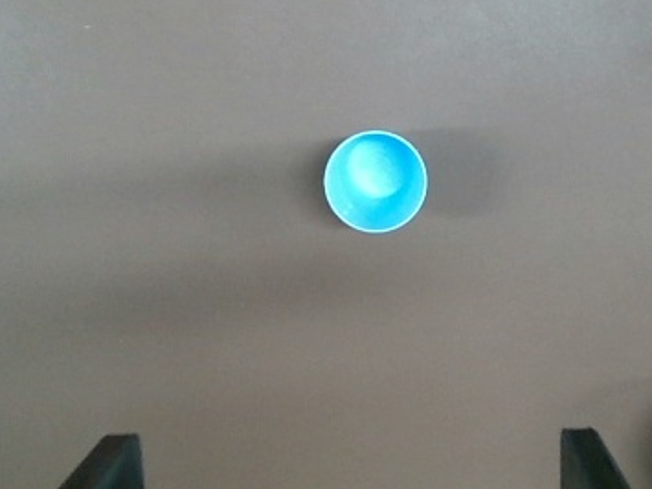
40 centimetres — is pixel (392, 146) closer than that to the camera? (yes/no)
no

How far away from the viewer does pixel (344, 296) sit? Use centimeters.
63.4 centimetres

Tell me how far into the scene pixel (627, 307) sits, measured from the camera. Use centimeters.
60.7 centimetres

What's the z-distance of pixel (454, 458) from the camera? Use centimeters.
66.1 centimetres

